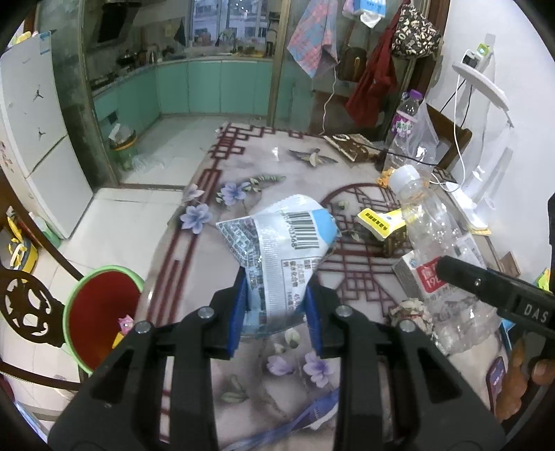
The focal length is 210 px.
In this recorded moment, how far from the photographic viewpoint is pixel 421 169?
0.445m

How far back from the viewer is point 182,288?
0.272 m

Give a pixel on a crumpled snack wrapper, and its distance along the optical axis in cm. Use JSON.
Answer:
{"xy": [281, 250], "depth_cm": 10.3}

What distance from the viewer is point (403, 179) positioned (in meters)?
0.162

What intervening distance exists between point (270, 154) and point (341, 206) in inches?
8.64

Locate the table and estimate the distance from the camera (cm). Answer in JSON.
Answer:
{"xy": [243, 156], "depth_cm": 49.6}

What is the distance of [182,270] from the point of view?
0.290 meters

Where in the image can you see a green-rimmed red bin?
[101,312]

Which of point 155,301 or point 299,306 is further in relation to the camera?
point 155,301

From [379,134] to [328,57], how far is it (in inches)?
21.18

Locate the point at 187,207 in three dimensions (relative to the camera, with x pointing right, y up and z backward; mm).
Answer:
(-163, 18, -369)

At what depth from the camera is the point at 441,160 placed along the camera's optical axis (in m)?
0.662

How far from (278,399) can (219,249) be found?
23.7cm

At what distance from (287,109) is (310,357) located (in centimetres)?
112.5

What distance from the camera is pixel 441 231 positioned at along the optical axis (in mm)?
126

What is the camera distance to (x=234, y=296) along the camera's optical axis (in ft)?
0.300

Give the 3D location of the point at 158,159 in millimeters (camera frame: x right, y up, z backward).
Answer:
(-1052, 520, -1653)

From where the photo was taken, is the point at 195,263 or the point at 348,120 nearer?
the point at 195,263

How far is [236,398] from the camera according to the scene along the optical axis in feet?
0.602

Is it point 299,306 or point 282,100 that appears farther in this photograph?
point 282,100
